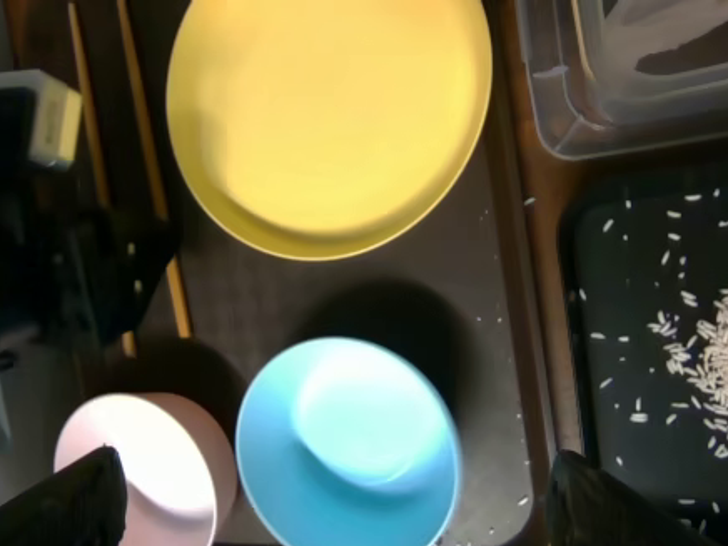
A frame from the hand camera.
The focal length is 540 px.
**Question:** Is the black tray located at column 673, row 470 more or less of a hazard to an arm working on the right side of the view than to one on the left? Return JSON.
**Answer:** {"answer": "more"}

**Question:** If a marble started at the small white bowl located at column 161, row 476 and rolled straight toward the left edge of the photo, would it cross the photo's centre line? Return JSON.
**Answer:** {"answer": "no"}

